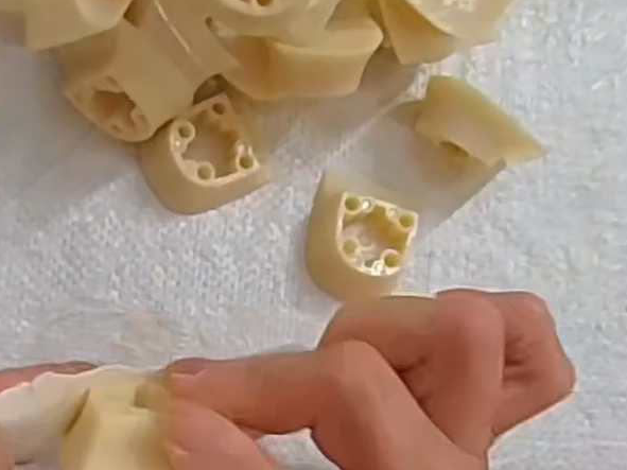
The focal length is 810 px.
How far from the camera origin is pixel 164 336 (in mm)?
287

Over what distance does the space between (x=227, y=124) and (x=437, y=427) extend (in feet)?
0.523

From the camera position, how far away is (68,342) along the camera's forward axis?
0.276 metres

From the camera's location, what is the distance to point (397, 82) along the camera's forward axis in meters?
0.338

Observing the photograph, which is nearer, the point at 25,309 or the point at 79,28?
the point at 79,28

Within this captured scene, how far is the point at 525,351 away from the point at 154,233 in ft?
0.485

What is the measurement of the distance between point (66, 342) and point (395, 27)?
158mm

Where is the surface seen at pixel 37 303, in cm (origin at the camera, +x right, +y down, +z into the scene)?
(-9.7, 2.4, 27.5)

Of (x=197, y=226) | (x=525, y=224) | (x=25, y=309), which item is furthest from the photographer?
(x=525, y=224)

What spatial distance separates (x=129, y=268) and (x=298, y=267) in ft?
0.207

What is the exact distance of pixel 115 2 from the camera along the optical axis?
247 mm

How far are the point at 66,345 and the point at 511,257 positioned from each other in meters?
0.176

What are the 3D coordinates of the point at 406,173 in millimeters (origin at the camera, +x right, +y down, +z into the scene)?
(34, -22, 329)

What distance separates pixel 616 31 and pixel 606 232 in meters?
0.084

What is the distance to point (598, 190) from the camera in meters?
0.355

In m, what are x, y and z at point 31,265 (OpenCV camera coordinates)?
(-0.100, 0.010, 0.278)

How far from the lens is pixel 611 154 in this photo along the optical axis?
14.16 inches

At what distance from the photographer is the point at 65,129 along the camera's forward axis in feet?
0.967

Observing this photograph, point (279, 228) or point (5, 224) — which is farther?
point (279, 228)

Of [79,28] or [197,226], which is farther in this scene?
[197,226]

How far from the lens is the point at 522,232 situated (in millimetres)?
342

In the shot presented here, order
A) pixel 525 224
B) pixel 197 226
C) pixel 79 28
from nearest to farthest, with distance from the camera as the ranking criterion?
1. pixel 79 28
2. pixel 197 226
3. pixel 525 224

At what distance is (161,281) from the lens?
0.292 metres
